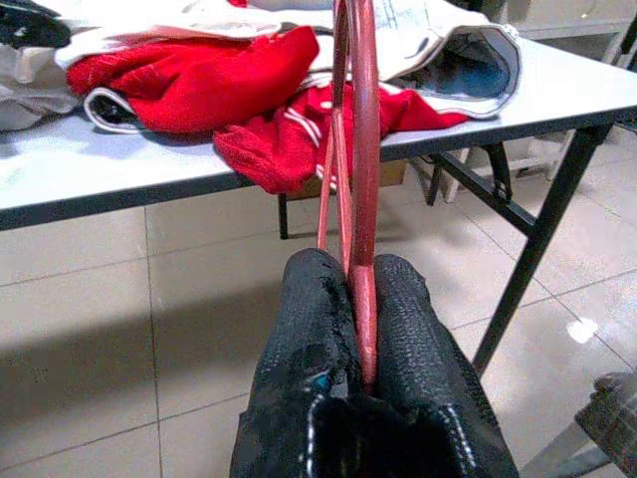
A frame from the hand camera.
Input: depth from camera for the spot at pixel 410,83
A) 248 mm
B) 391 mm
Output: B)
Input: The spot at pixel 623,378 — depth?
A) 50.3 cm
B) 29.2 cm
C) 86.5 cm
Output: A)
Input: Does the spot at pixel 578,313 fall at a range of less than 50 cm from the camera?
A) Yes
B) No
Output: B)
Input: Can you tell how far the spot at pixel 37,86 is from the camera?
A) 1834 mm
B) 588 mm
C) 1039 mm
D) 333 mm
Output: D)
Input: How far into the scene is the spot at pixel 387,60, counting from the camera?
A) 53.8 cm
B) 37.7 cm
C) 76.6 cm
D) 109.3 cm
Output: B)
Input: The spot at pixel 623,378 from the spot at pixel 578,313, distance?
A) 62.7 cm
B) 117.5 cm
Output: A)
